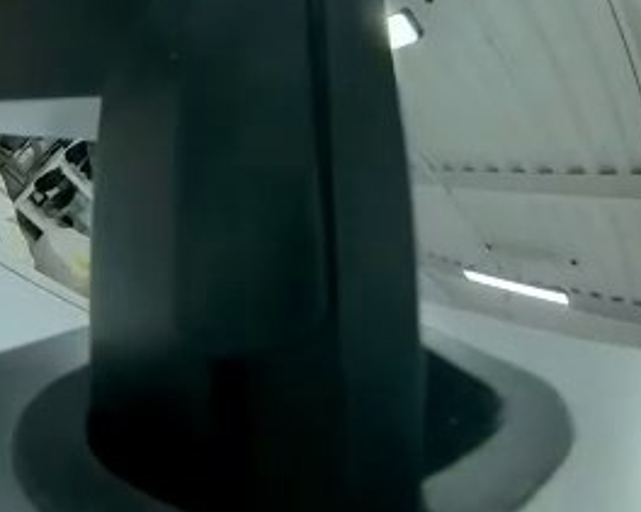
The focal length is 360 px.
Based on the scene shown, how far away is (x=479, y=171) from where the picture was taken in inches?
128.63

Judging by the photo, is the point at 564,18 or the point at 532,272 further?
the point at 532,272

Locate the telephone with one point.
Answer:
(261, 212)

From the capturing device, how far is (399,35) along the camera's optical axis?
181.9 centimetres

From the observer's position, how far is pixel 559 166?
2.576 metres

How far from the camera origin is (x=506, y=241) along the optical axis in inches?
157.49

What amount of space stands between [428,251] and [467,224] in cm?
151.9

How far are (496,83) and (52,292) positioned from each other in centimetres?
263.3

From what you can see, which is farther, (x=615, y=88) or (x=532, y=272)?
(x=532, y=272)

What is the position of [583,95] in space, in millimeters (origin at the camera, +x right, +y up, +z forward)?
(1657, 857, 1884)

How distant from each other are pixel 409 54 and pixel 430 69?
197mm

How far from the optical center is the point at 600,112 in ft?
6.306

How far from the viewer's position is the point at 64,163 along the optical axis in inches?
98.93

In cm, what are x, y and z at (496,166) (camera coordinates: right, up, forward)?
(154.8, 70.5, 303.1)

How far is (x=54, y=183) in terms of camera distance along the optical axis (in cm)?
249.7

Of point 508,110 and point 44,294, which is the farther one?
point 508,110

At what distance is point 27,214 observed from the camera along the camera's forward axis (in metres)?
2.472

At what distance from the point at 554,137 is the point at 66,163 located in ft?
12.301
